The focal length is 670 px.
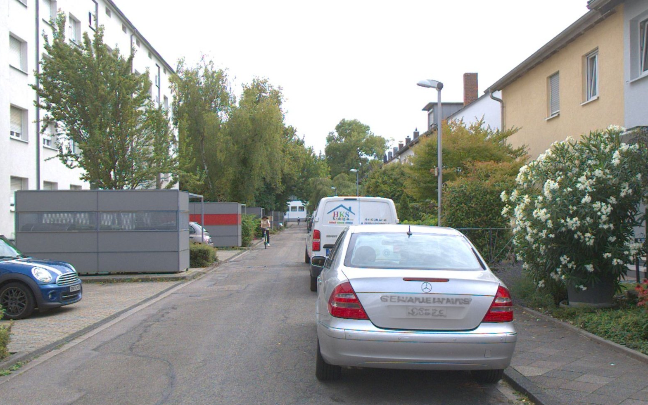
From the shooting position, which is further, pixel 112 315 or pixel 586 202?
pixel 112 315

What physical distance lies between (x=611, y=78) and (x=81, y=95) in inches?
663

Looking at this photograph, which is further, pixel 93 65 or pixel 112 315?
pixel 93 65

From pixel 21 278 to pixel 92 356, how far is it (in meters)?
4.24

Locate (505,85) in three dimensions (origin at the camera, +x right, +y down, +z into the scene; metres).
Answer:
(6.35, -3.92, 23.26)

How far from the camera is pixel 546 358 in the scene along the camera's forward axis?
6.87 meters

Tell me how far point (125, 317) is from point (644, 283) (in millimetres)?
7854

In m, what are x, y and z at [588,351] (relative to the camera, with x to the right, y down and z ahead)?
(2.89, 1.55, 7.21)

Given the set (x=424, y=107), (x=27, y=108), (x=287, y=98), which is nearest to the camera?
(x=27, y=108)

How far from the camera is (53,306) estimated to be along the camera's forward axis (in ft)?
37.7

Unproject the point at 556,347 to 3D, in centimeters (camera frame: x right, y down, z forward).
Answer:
(260, 155, 738)

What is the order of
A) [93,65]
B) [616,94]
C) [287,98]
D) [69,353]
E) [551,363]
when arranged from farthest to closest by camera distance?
[287,98], [93,65], [616,94], [69,353], [551,363]

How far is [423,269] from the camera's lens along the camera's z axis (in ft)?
18.4

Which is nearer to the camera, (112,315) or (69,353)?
(69,353)

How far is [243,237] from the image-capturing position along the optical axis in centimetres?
3819

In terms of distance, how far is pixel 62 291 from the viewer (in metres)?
11.7

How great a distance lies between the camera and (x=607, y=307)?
9.45 meters

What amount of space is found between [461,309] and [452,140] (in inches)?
570

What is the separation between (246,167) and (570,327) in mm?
43818

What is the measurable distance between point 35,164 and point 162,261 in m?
13.9

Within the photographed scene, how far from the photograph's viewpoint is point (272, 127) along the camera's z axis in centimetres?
4860

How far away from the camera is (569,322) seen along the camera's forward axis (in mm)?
8648

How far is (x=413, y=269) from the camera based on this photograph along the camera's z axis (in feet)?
18.5
